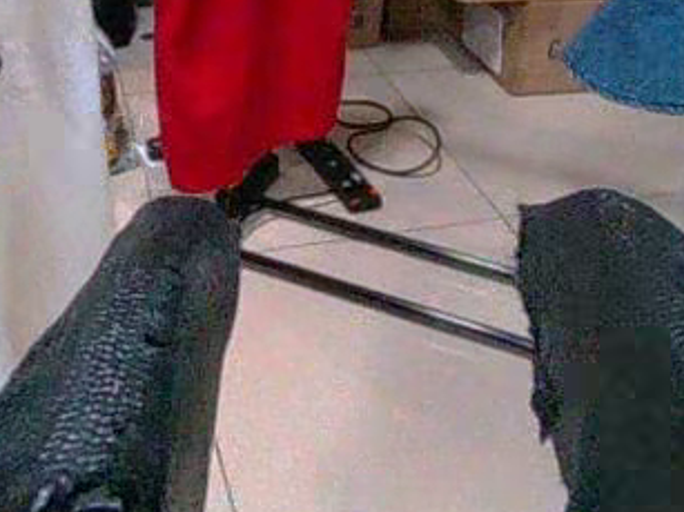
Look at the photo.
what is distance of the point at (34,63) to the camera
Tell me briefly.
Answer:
The depth of the point at (34,63) is 15.4 inches.
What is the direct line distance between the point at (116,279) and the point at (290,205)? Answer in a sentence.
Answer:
Going straight from the point at (116,279) to the point at (290,205) covers 49.5 inches.
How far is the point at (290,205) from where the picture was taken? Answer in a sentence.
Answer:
Relative to the camera, the point at (290,205) sits at a depth of 52.4 inches.
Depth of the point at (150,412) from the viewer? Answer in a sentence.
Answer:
As far as I can tell, the point at (150,412) is 2.7 inches from the camera.
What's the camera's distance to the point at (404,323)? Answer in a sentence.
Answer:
The point at (404,323) appears at a camera distance of 46.4 inches.
